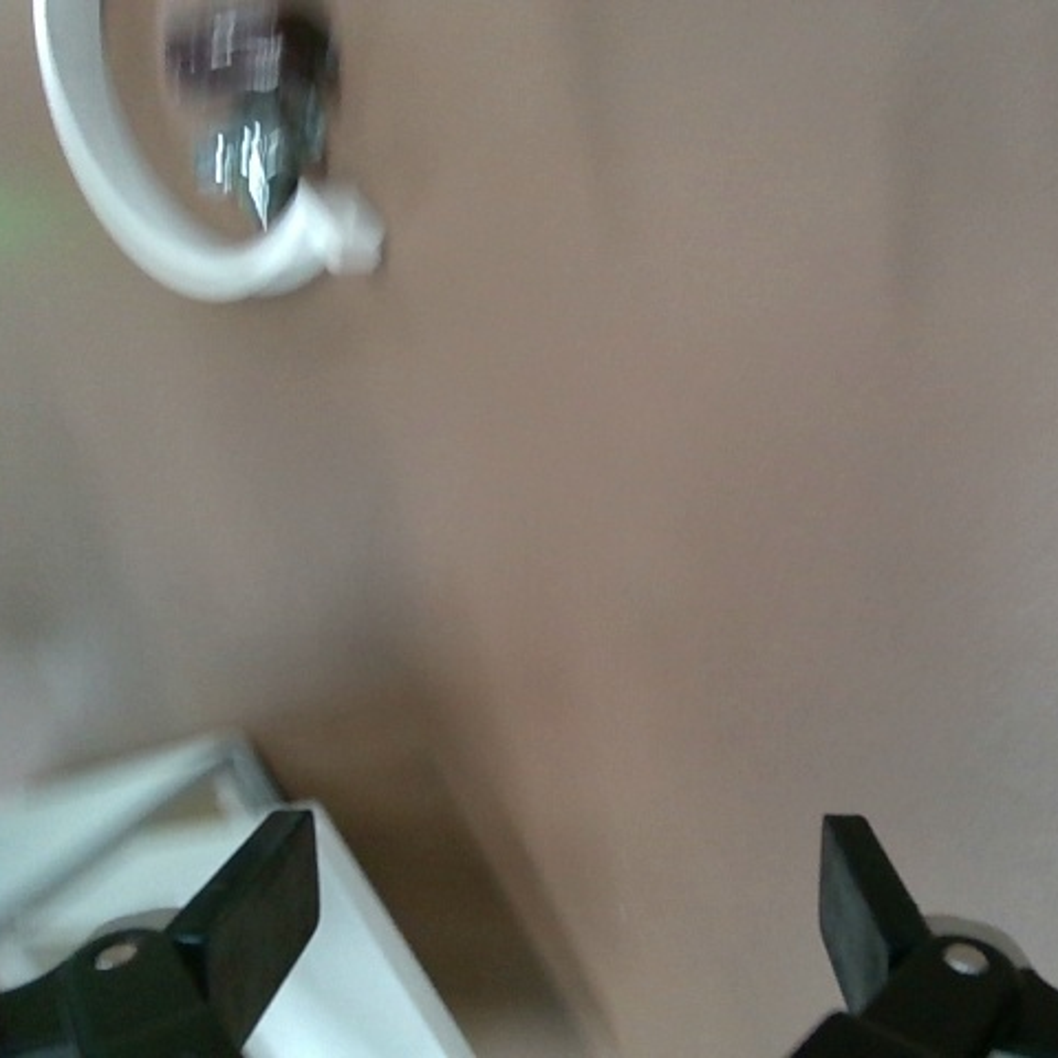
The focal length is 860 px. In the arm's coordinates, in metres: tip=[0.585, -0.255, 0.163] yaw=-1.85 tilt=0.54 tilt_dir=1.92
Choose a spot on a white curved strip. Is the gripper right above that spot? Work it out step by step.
White curved strip: pixel (329, 230)
Where the gripper would land: (797, 544)
Offset right in the image ≈ -0.186 m
Offset up in the image ≈ 0.106 m
Image right, in the arm's axes = (cos(yaw), sin(yaw)) = (cos(-1.85), sin(-1.85)) = (-0.276, -0.961)
Image up, in the arm's axes = (-sin(yaw), cos(yaw)) = (0.961, -0.276)
Move = offset right × image right + offset up × image up = -0.186 × (-0.276, -0.961) + 0.106 × (0.961, -0.276) = (0.153, 0.149) m
New position = tip + move = (0.585, -0.255) + (0.153, 0.149) = (0.738, -0.106) m
Length of the move = √(0.153² + 0.149²) = 0.214 m
Lined up (within 0.02 m)? 0.214 ≥ 0.02, so no
